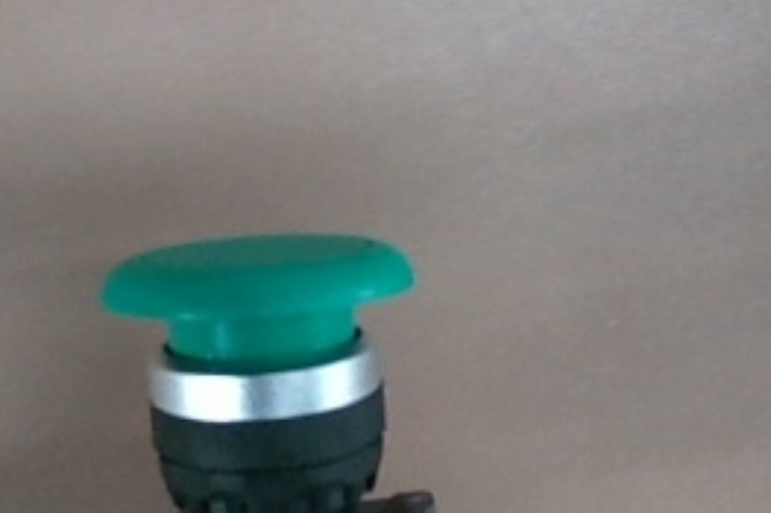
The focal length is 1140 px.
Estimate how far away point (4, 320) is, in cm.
24.8
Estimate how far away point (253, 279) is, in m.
0.134
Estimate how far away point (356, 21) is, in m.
0.240
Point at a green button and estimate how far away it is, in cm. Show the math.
Location: (253, 300)
Edge pixels: (104, 303), (364, 303)
Apparent size = 364 − 104 = 260 px
True size ≈ 3.2 cm
Depth = focal length × true size / apparent size = 1140 × 3.2 / 260 = 14.0 cm
